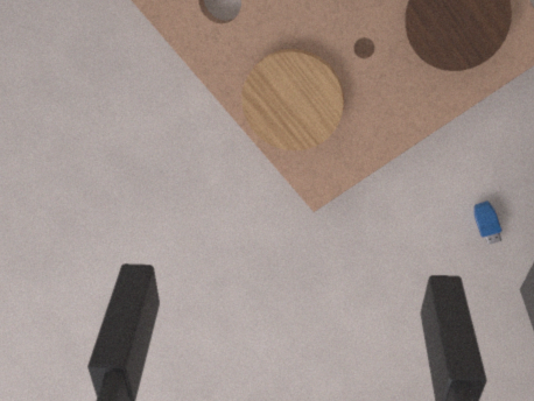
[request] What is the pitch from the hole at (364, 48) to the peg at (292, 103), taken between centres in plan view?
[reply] Roughly 4.4 centimeters.
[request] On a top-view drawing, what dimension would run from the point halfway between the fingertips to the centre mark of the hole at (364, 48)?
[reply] Roughly 2.5 centimeters.
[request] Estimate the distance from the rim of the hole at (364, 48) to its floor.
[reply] Roughly 0.7 centimeters.
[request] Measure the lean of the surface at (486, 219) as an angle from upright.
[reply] Roughly 87°.
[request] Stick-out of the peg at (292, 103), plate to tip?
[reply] Roughly 0.7 centimeters.
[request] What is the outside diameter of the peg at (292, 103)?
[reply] Roughly 5.2 centimeters.
